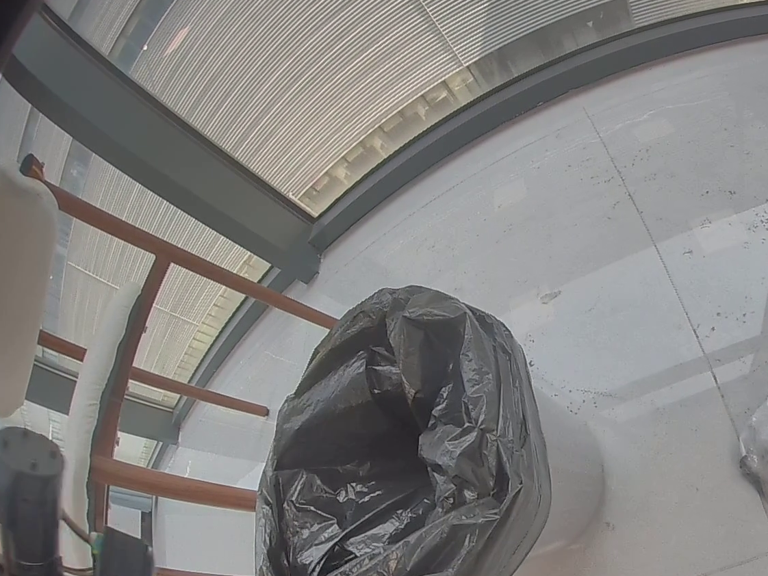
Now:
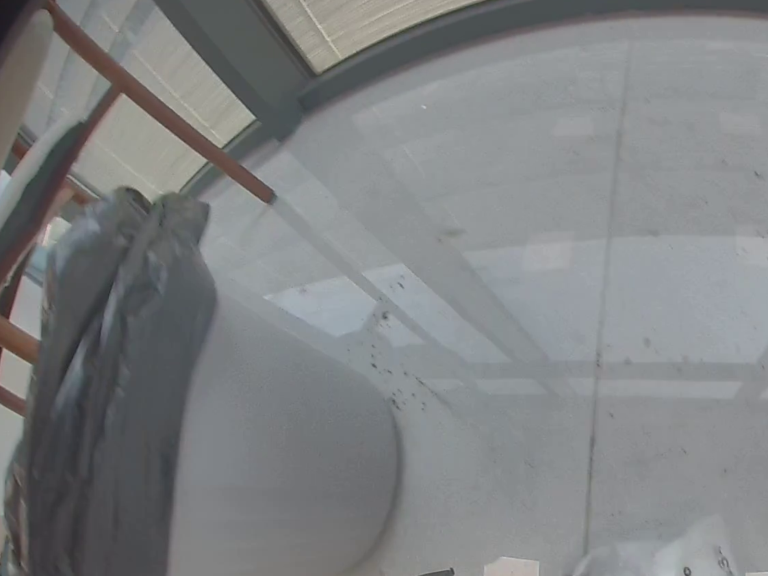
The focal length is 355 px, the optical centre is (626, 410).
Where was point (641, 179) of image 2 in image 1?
[669, 224]
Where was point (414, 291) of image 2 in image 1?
[550, 339]
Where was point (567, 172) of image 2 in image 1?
[618, 234]
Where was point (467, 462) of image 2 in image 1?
[644, 422]
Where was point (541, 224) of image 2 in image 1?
[621, 271]
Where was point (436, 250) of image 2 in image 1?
[553, 309]
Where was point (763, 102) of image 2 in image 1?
[716, 143]
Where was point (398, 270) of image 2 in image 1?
[529, 331]
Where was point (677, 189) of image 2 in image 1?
[694, 223]
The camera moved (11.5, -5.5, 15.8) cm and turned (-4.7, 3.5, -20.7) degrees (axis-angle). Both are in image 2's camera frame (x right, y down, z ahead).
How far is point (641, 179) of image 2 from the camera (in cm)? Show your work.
In image 1: (669, 224)
Lens distortion: too large to triangulate
Depth by eye ≈ 28.5 cm
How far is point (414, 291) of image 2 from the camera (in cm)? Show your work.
In image 1: (550, 339)
Lens distortion: too large to triangulate
Depth by eye ≈ 29.0 cm
